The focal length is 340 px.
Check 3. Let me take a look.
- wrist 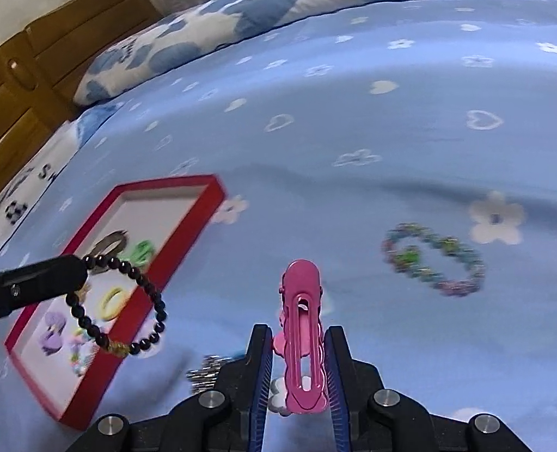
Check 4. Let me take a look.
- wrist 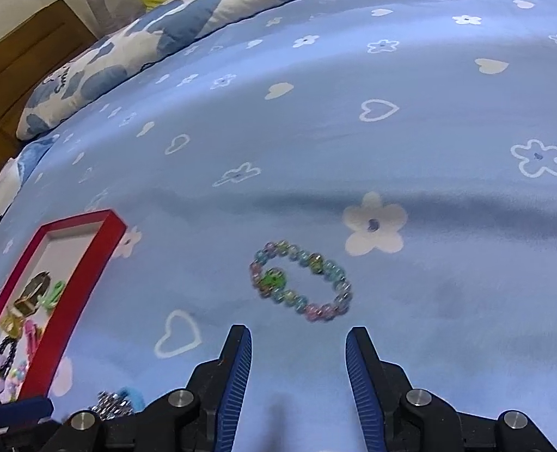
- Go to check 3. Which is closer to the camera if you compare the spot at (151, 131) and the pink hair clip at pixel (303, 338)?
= pink hair clip at pixel (303, 338)
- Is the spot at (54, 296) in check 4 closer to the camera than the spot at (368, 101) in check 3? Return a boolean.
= true
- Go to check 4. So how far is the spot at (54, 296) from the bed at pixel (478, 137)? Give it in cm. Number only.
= 42.3
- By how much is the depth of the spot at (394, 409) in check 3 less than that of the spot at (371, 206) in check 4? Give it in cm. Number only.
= 14.5
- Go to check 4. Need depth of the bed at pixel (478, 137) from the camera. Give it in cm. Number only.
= 21.8
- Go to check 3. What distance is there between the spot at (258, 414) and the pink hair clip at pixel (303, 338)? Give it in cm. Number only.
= 4.6
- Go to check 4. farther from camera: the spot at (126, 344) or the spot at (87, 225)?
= spot at (87, 225)
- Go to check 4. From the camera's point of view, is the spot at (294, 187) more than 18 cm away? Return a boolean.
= true
